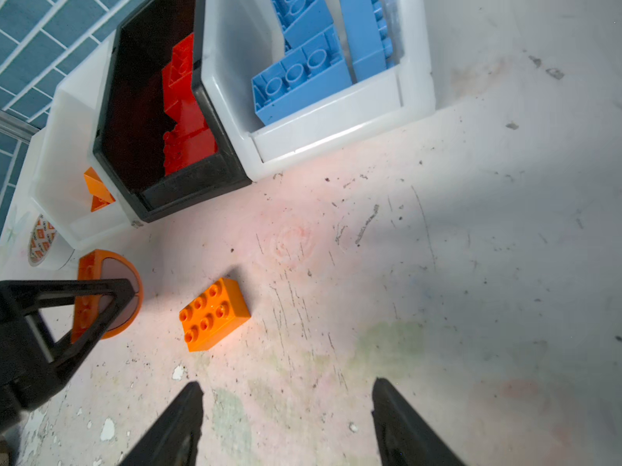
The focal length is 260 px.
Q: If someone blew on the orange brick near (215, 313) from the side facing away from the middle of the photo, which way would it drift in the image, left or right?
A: Right.
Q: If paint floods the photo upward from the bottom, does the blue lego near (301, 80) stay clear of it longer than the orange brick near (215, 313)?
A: Yes.
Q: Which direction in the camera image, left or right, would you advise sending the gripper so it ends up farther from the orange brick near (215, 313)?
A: Right.
